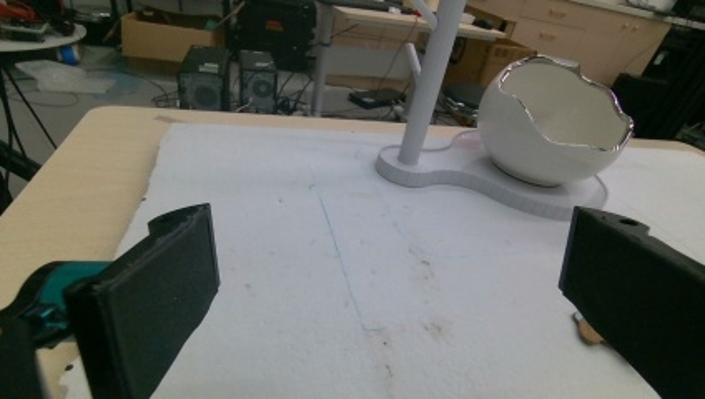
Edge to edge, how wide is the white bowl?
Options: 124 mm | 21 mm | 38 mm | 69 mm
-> 124 mm
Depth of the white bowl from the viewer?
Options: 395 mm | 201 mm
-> 395 mm
